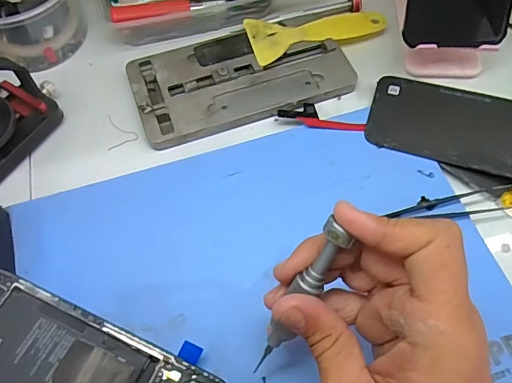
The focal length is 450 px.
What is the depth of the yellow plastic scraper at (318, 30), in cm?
39.7
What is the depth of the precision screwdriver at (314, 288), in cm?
24.2
